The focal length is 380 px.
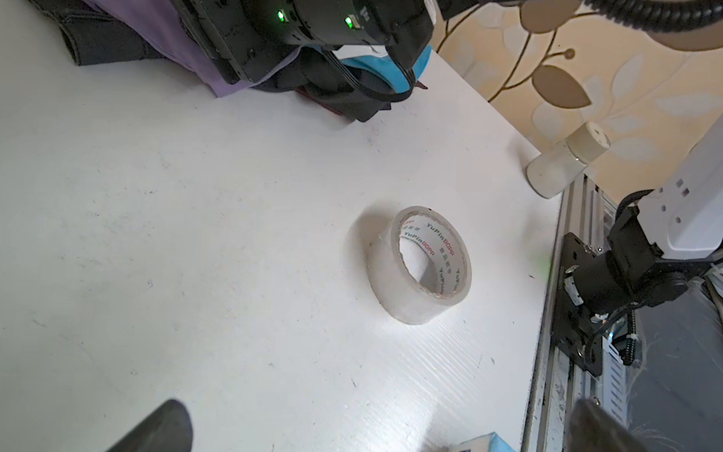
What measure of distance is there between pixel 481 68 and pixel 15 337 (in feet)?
2.382

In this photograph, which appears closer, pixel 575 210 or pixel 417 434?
pixel 417 434

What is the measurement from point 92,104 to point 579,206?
67.4cm

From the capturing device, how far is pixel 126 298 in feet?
0.858

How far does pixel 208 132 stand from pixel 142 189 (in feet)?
0.266

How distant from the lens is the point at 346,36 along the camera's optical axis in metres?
0.216

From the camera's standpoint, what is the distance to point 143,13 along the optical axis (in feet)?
1.097

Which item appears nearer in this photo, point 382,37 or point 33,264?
point 382,37

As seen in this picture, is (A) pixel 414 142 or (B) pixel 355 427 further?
(A) pixel 414 142

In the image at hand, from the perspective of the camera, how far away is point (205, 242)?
30.4cm

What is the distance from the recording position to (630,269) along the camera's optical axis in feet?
1.322

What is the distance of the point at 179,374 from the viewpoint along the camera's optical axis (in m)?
0.255

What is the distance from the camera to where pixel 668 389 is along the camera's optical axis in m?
0.494

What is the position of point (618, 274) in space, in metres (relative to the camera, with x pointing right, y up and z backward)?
(0.301, -0.052, -0.431)

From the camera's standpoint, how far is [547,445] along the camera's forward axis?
1.178 ft

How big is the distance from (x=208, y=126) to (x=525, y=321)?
387 millimetres

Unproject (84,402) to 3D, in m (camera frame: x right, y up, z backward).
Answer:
(-0.155, -0.092, -0.228)

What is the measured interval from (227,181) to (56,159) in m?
0.116

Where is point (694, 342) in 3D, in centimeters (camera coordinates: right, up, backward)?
(53.6, -17.4, -59.1)

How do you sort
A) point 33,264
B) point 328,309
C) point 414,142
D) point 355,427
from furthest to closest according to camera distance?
point 414,142, point 328,309, point 355,427, point 33,264

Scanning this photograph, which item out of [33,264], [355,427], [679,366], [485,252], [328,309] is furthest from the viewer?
[679,366]

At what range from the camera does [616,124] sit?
2.120 ft

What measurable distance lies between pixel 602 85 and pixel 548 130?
11.4 centimetres
